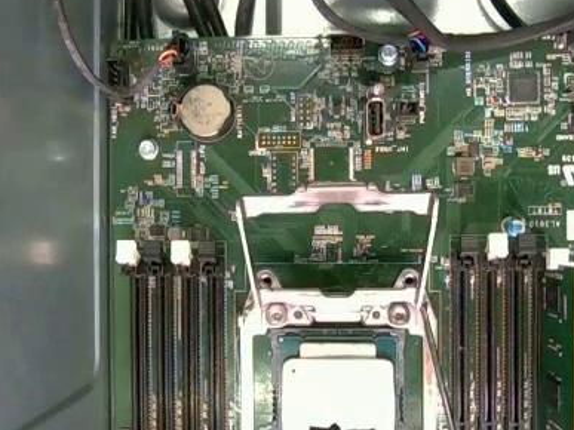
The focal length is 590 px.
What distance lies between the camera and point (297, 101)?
23.0cm

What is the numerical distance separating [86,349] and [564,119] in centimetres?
20.0

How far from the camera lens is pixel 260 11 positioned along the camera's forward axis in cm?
24.8

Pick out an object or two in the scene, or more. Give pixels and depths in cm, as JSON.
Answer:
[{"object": "lever", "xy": [448, 414], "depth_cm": 21.6}, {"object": "cpu cover", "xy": [337, 209], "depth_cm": 22.8}]

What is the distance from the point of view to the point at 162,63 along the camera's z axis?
215 mm

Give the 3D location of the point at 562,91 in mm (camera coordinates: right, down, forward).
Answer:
(106, -48, 221)

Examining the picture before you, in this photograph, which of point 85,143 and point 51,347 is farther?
point 85,143

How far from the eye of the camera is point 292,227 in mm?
229

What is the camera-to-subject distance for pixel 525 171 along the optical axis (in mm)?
222

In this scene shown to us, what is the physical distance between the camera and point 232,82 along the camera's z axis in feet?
0.763

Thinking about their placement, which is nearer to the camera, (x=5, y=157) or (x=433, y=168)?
(x=5, y=157)

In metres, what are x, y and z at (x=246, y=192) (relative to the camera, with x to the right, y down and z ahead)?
(-0.016, -0.009, 0.232)

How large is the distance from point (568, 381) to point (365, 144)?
0.364 ft

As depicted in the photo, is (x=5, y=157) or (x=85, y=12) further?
(x=85, y=12)

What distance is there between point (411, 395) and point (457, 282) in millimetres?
47

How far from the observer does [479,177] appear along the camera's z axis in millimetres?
223

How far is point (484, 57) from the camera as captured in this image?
22.4 centimetres
